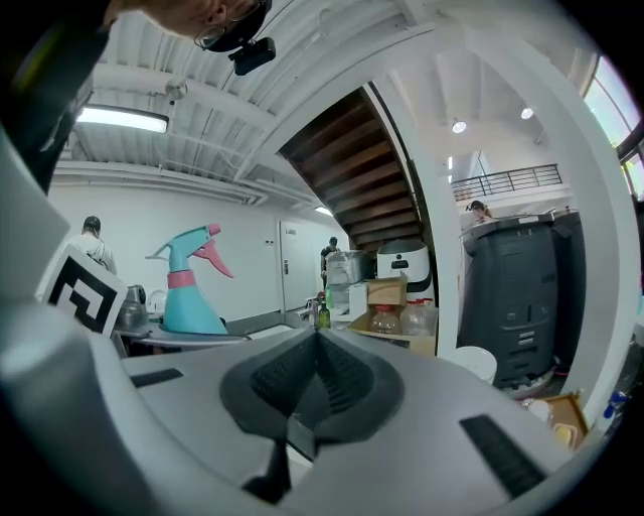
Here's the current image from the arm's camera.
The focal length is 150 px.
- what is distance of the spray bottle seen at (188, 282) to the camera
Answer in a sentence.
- From the look of it, the spray bottle seen at (188, 282) is 0.12 metres from the camera.
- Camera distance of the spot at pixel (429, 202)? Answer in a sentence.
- The spot at pixel (429, 202) lies at roughly 0.65 metres from the camera.
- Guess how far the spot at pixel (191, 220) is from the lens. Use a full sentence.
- The camera's distance to the spot at pixel (191, 220) comes out to 2.00 metres.
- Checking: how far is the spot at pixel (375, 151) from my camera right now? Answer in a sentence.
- The z-distance from the camera to the spot at pixel (375, 151) is 1.50 metres.
